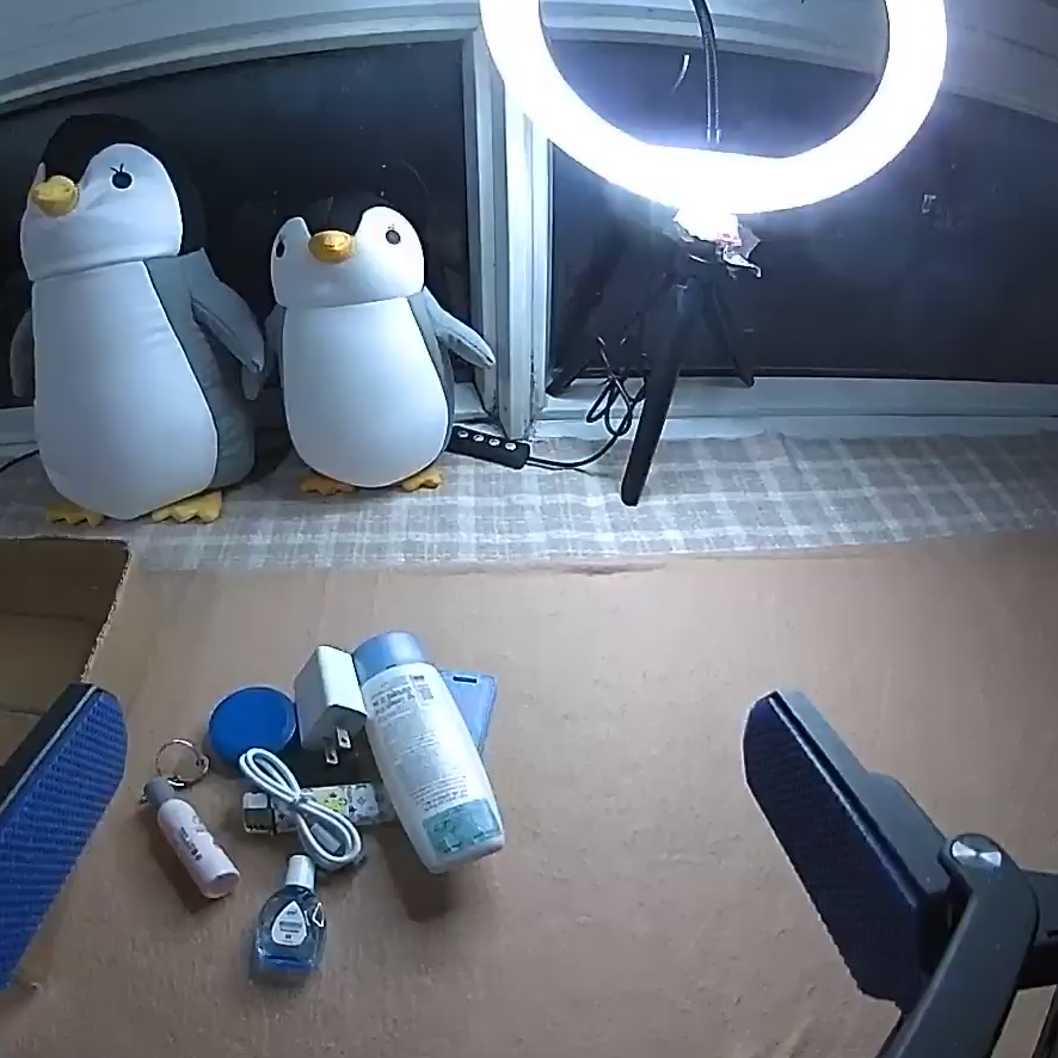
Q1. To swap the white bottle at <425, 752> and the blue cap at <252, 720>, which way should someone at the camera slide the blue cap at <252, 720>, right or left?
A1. Right

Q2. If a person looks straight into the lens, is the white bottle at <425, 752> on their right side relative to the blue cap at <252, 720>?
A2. No

